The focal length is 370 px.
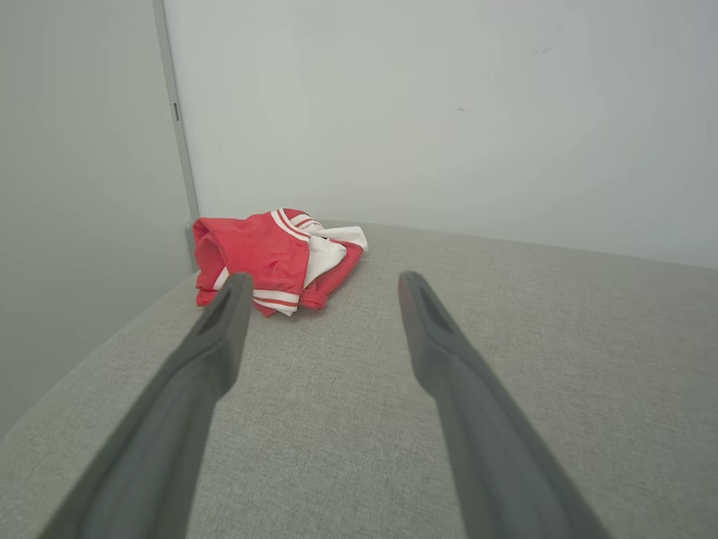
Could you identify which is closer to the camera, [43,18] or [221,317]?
[221,317]

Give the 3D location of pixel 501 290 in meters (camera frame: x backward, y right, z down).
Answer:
(-0.384, 0.146, 0.022)

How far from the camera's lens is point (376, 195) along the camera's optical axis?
0.733 m

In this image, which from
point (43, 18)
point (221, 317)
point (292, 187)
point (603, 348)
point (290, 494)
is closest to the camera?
point (221, 317)

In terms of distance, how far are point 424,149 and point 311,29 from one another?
0.968 feet

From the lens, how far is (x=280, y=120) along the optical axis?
0.723 meters

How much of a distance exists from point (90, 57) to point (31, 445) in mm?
632

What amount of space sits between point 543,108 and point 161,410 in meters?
0.678

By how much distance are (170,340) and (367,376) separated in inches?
7.44

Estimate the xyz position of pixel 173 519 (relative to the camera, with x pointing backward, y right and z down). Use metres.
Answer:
(-0.060, -0.031, 0.042)

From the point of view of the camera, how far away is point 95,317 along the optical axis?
67.7 centimetres

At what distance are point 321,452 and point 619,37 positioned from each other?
2.182ft

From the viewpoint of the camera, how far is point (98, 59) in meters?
0.589

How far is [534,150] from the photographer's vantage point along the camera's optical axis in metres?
0.613

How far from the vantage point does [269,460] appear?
233mm

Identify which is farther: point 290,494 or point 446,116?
point 446,116

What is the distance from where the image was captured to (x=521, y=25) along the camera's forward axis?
54.5 cm

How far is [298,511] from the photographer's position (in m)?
0.209

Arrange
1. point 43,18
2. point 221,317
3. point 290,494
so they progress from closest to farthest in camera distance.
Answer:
1. point 221,317
2. point 290,494
3. point 43,18

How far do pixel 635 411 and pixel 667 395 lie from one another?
0.111 ft

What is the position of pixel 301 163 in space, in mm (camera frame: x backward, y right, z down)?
(-753, -121, -221)

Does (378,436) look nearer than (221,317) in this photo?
No

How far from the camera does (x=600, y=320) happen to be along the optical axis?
1.115 ft
